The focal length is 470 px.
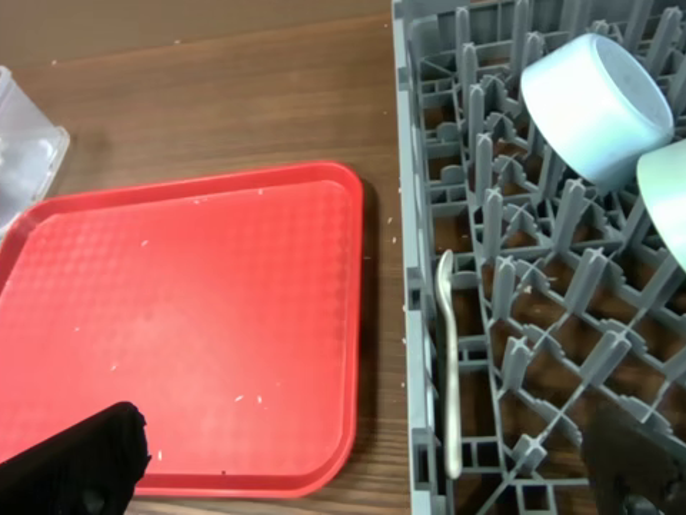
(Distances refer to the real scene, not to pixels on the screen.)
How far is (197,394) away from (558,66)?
0.372 m

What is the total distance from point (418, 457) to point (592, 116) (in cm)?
24.3

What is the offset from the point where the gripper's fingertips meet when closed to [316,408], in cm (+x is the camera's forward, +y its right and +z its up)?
(26.2, -2.4, -8.1)

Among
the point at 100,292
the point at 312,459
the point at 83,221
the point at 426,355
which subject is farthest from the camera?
the point at 83,221

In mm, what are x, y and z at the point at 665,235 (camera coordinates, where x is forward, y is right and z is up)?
(254, 184, 13)

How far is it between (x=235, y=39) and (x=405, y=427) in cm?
56.4

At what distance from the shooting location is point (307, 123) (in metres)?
0.525

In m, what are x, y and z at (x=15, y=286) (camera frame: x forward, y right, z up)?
(0.503, -0.347, -0.031)

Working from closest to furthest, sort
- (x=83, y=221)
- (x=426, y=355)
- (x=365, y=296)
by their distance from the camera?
(x=426, y=355), (x=365, y=296), (x=83, y=221)

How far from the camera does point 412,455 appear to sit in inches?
9.13

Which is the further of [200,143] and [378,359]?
[200,143]

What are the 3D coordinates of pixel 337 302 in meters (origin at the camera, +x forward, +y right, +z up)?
(0.399, -0.004, -0.039)

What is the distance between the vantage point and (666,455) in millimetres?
68

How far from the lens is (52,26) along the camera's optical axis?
0.689m

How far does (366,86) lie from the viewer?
1.743ft

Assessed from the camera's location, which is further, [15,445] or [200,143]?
[200,143]

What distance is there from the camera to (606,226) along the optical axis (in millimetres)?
354

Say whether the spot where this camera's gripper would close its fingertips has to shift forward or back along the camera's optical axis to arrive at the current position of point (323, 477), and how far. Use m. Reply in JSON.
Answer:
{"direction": "forward", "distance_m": 0.219}

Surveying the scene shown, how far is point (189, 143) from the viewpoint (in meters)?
0.558

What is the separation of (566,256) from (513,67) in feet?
0.706

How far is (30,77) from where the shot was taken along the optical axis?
73.5 cm

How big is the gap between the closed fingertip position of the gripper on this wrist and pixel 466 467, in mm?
236

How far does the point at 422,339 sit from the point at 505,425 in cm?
10.8

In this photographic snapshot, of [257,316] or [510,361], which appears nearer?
[510,361]

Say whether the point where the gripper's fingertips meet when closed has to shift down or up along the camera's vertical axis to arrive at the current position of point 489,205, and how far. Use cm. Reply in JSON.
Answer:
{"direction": "up", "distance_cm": 6.9}

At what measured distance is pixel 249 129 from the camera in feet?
1.784

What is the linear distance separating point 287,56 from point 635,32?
392 millimetres
